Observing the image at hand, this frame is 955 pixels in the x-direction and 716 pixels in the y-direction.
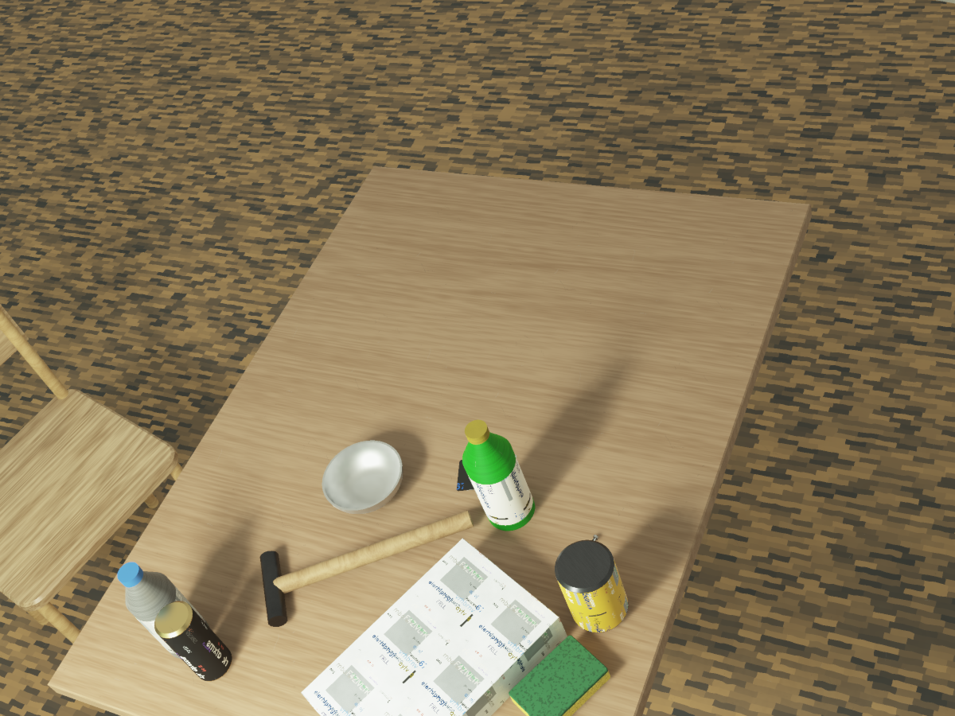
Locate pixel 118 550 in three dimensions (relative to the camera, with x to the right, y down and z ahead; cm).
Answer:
(-90.0, 48.5, 305.1)

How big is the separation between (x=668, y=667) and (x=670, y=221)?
0.986 meters

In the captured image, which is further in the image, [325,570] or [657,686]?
[657,686]

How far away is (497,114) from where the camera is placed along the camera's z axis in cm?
378.9

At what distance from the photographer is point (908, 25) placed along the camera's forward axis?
11.658 ft

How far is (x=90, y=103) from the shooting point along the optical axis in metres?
4.470

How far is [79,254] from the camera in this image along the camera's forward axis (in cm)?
389.0

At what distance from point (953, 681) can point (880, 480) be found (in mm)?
472

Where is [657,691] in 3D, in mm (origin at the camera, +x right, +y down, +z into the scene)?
(362, 671, 2443)

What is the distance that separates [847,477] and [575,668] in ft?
4.419

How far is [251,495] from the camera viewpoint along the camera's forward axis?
6.028ft

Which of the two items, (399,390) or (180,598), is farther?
(399,390)

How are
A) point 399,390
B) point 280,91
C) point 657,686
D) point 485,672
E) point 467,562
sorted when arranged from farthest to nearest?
point 280,91 > point 657,686 > point 399,390 > point 467,562 > point 485,672

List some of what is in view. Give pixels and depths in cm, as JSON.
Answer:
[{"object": "box", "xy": [442, 646], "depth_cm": 152.3}]

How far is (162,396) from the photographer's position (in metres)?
3.369

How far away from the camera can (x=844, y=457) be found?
2.678 m

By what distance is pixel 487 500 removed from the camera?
162.5cm

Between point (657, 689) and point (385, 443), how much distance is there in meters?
0.993
